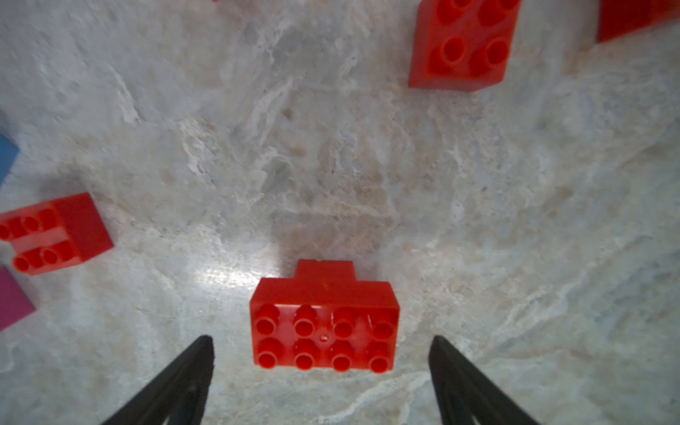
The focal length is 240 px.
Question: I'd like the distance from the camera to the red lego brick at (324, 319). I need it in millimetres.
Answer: approximately 100 millimetres

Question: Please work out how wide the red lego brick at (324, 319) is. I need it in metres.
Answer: approximately 0.062 metres

